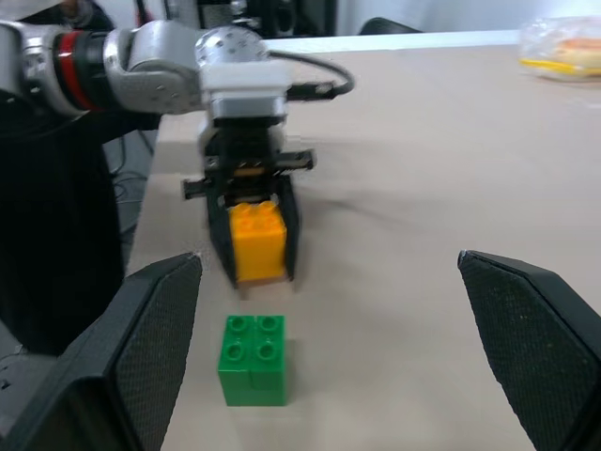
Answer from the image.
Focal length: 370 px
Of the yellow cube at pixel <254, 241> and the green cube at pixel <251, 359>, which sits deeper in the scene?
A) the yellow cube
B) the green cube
A
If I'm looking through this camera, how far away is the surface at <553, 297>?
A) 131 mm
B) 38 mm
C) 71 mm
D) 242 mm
C
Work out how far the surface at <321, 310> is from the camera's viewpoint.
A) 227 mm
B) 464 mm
A
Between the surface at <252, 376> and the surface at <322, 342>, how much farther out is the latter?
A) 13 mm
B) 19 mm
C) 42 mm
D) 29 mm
C
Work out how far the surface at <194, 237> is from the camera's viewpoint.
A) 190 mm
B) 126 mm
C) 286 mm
C
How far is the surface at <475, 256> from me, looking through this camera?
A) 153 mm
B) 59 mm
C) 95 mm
C
